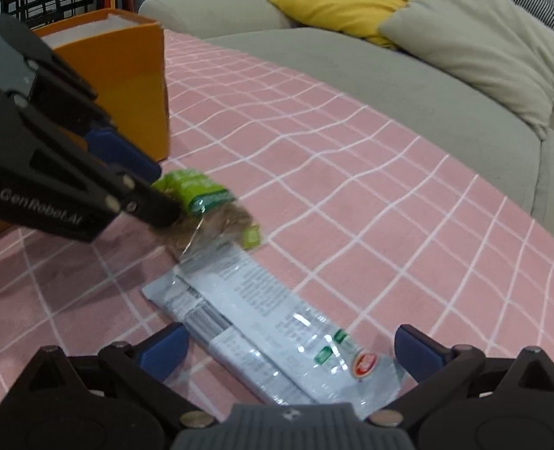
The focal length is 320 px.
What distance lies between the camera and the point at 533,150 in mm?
432

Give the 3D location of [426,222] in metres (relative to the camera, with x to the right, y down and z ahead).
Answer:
(0.116, -0.004, 0.232)

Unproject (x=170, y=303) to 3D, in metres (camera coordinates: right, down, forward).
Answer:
(-0.056, 0.040, 0.159)

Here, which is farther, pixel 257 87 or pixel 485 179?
pixel 257 87

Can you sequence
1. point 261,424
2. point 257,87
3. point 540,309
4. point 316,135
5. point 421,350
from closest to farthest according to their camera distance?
point 261,424, point 421,350, point 540,309, point 316,135, point 257,87

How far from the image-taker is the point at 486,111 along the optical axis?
1.559 ft

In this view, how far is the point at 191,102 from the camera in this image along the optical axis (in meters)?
0.342

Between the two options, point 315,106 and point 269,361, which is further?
point 315,106

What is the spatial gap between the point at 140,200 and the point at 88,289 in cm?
7.3

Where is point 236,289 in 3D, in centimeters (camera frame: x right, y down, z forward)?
(-2.1, 3.3, 16.3)

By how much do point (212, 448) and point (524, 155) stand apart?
1.859ft

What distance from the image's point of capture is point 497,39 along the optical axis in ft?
1.722

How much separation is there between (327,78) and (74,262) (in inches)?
16.42

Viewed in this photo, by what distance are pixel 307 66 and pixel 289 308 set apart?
0.439 meters

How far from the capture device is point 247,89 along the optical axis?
379 mm

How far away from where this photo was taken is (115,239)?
0.624ft

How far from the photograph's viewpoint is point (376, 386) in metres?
0.131

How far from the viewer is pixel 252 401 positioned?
13.1 centimetres

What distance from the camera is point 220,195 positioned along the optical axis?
0.560ft

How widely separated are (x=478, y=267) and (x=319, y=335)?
14.1 cm

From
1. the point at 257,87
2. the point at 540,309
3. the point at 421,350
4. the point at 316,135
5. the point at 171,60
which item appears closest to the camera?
the point at 421,350

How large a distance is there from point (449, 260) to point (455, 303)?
38 mm
